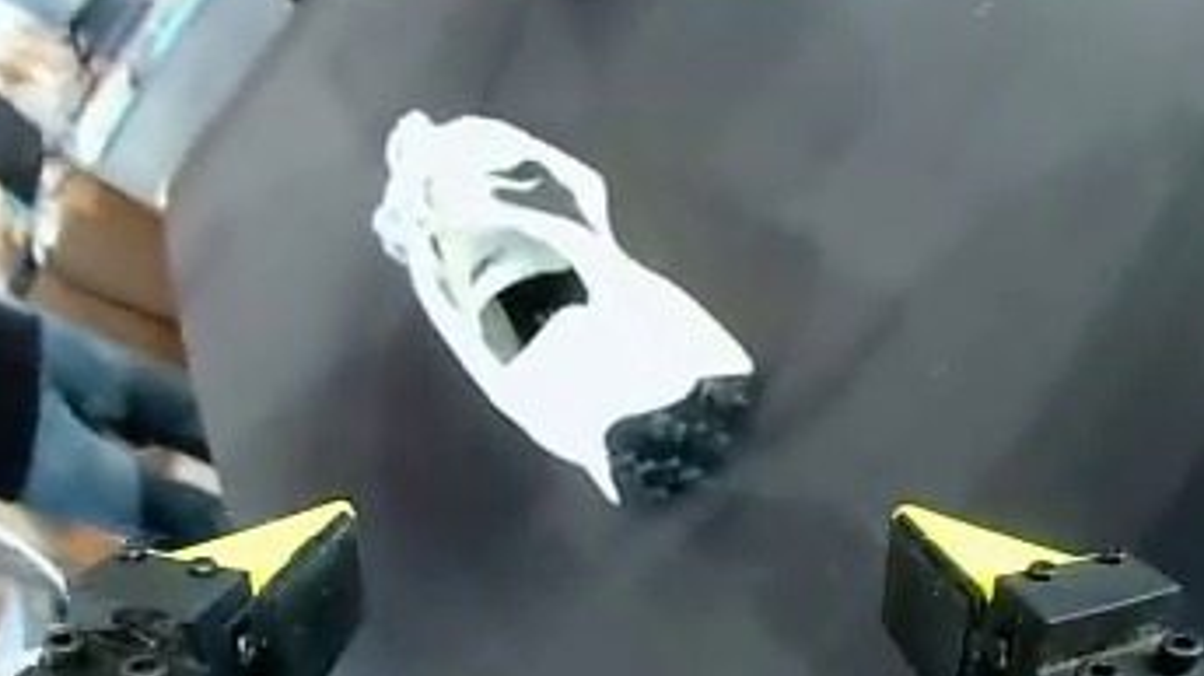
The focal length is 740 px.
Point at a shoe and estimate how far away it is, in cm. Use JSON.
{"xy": [617, 373], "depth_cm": 26.8}
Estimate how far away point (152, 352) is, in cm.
180.8
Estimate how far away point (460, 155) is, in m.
0.40
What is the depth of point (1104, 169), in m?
0.28
